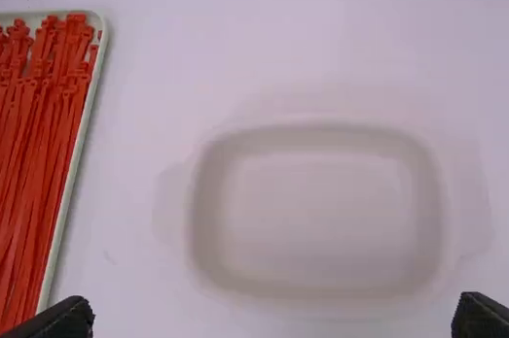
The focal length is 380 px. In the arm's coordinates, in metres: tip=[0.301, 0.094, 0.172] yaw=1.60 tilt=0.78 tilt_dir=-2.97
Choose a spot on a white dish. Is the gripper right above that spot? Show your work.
White dish: at (315, 136)
Where the gripper would land: (312, 305)
Error right in the image ≈ 0.008 m
Error up in the image ≈ 0.131 m
Image right, in the arm's axes = (cos(yaw), sin(yaw)) = (cos(1.60), sin(1.60)) = (-0.029, 1.000)
Image up, in the arm's axes = (-sin(yaw), cos(yaw)) = (-1.000, -0.029)
Move = error right * image right + error up * image up = 0.008 * (-0.029, 1.000) + 0.131 * (-1.000, -0.029) = (-0.131, 0.004) m
Target = tip + move = (0.301, 0.094) + (-0.131, 0.004) = (0.170, 0.098) m
Length of the move = sqrt((-0.131)^2 + 0.004^2) = 0.131 m
Lined up (within 0.02 m)? 0.131 >= 0.02, so no
